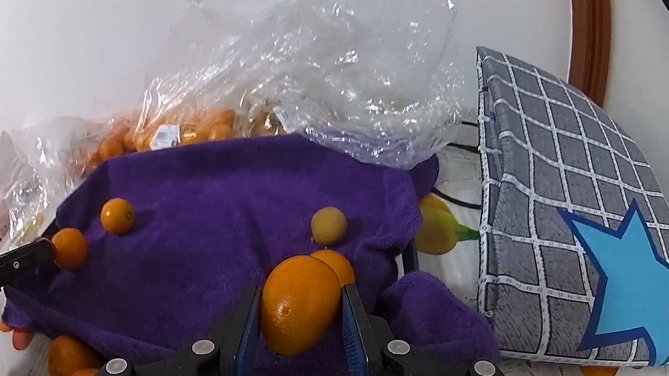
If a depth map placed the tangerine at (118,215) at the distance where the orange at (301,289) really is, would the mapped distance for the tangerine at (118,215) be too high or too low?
Too low.
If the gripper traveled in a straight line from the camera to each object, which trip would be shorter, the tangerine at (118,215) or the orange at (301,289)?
The orange.
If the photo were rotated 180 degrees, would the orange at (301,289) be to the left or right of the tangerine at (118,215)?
Left.
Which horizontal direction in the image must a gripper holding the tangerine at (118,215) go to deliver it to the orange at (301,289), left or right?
Right.
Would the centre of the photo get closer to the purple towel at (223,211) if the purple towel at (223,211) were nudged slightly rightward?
Yes.
